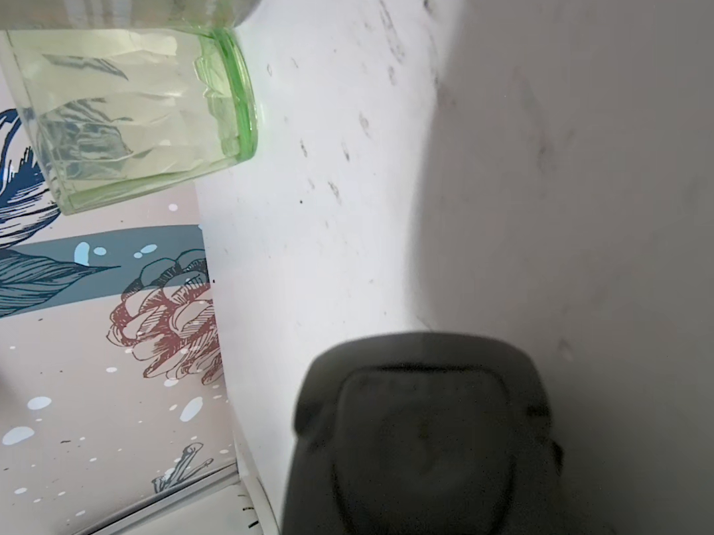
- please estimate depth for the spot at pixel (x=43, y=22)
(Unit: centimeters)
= 15.6
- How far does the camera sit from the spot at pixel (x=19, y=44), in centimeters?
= 16.4
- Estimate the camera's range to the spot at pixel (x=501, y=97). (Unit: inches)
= 3.2
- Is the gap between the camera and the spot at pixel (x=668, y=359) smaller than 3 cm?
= no
